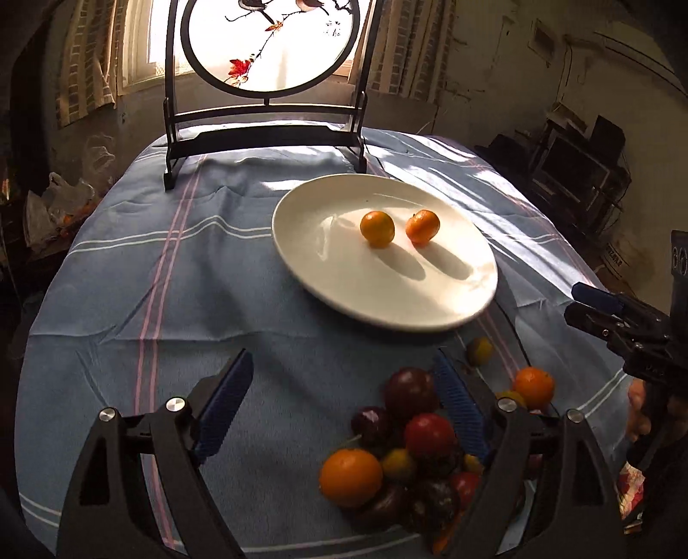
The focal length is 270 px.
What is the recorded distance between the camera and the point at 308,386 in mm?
180

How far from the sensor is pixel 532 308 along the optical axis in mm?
270

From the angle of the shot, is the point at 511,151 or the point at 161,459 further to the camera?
the point at 511,151

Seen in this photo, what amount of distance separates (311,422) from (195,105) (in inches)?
46.74

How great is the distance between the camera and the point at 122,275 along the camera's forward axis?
211mm

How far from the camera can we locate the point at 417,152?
1.995ft

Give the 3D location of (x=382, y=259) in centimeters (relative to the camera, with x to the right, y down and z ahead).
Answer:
(4.4, -2.5, 28.3)

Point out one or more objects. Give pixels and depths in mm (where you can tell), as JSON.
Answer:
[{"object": "round bird screen", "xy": [271, 43]}, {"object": "white plate", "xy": [310, 258], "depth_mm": 263}, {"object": "desk", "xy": [129, 267], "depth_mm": 220}]

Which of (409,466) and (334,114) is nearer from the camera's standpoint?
(409,466)

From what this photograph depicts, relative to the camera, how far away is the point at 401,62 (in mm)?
745

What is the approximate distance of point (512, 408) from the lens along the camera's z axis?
64 mm

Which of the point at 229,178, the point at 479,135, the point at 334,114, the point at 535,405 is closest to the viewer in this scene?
the point at 535,405

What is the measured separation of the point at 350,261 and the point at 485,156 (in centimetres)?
130.4

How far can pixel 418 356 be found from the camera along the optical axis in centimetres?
21.5

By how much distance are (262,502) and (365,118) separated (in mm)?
1286

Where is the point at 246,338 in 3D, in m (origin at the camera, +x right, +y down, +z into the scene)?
(-0.073, 0.043, 0.192)

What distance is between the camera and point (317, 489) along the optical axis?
13.2 centimetres

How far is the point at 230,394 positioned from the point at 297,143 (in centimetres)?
46.2
